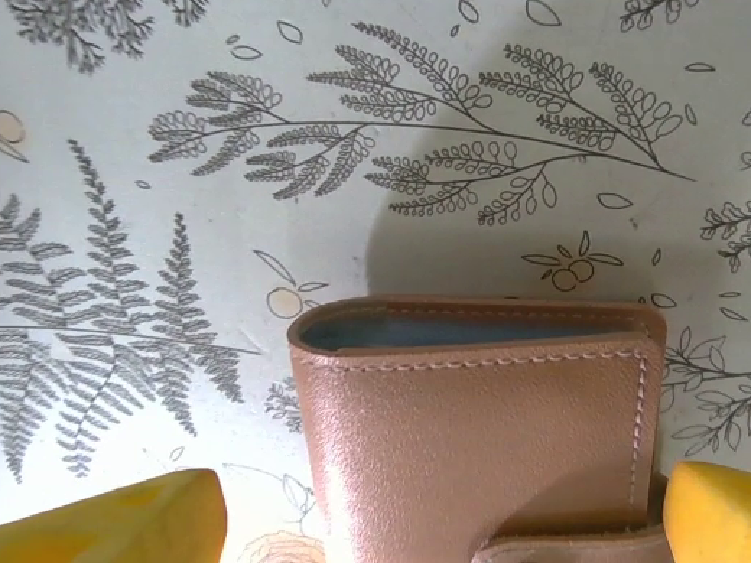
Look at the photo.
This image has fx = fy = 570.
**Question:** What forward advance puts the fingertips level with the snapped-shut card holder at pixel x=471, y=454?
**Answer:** 1.4 cm.

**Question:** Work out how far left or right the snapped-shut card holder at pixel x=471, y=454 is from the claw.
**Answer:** 0.5 cm to the right.

